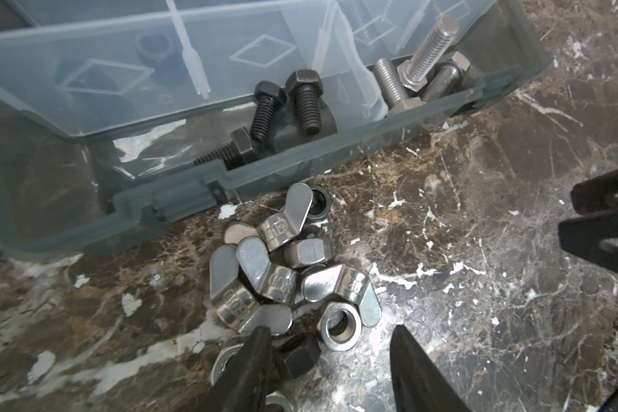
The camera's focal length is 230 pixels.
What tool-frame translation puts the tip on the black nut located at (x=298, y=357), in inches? left: 0.6, down: 0.9 and forward: 0.4
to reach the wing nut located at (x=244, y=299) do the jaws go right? no
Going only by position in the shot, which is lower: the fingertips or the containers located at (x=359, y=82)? the fingertips
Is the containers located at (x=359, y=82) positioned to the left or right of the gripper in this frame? right
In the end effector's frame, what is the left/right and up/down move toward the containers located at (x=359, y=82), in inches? right: 0.7 and up: 3.4
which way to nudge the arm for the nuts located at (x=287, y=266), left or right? left
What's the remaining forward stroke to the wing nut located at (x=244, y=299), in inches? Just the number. 1.0
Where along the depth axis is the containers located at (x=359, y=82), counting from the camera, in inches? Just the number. 4.7
